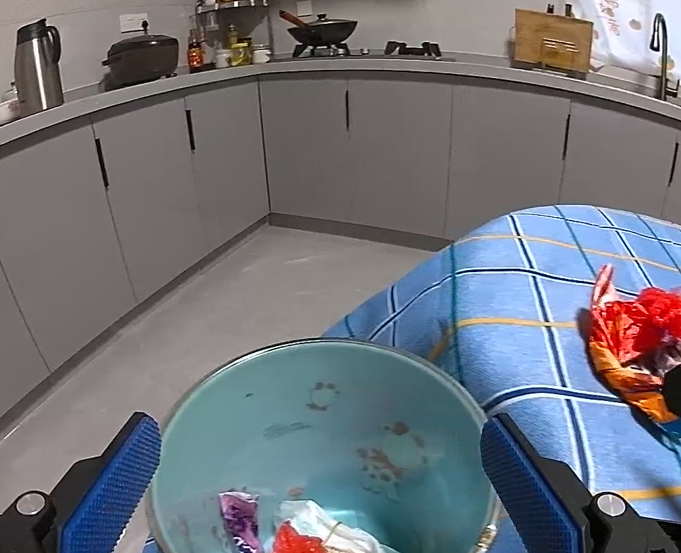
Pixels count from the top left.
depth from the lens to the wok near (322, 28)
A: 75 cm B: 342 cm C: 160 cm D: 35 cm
C
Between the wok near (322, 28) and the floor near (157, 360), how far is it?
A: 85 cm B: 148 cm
B
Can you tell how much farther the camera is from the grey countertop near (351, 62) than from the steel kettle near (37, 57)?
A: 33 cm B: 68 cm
B
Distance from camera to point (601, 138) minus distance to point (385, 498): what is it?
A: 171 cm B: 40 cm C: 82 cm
C
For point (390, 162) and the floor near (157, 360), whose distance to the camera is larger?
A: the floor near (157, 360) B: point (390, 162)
B
